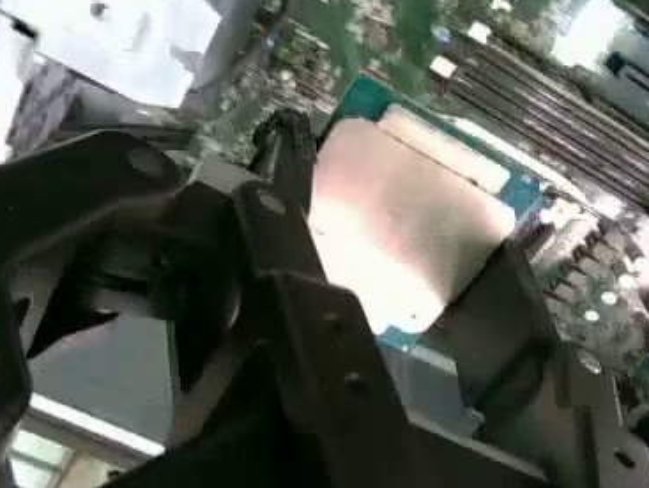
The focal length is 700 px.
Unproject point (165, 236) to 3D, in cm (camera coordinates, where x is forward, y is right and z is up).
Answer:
(10.3, -2.3, 0.1)

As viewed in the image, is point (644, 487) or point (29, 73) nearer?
point (644, 487)

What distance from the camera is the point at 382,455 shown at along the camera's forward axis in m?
0.07

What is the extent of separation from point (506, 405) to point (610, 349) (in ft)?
1.05

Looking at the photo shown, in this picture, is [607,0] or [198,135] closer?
[607,0]

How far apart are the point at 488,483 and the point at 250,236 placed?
47 millimetres

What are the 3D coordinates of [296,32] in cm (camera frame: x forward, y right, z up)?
(32.4, -1.3, 9.7)

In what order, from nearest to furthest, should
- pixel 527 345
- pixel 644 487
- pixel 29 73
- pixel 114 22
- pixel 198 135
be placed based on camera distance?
pixel 644 487 → pixel 527 345 → pixel 114 22 → pixel 29 73 → pixel 198 135

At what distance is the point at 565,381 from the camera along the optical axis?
0.11 meters

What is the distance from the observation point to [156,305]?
4.28 inches

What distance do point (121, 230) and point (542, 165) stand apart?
287 mm

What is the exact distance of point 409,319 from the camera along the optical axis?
0.16 metres

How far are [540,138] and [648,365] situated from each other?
0.17 metres

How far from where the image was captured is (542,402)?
0.11 m

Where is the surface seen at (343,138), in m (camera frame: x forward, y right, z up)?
(0.139, 0.004, 0.021)

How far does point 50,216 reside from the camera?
89mm

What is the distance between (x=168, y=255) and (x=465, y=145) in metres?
0.07

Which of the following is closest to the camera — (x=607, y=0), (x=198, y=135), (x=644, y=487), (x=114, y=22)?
(x=644, y=487)

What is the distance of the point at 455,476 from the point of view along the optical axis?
0.08 m

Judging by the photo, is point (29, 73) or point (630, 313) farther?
point (630, 313)

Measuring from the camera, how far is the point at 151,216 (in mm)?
104

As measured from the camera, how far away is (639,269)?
0.38 m

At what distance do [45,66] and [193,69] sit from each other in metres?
0.07
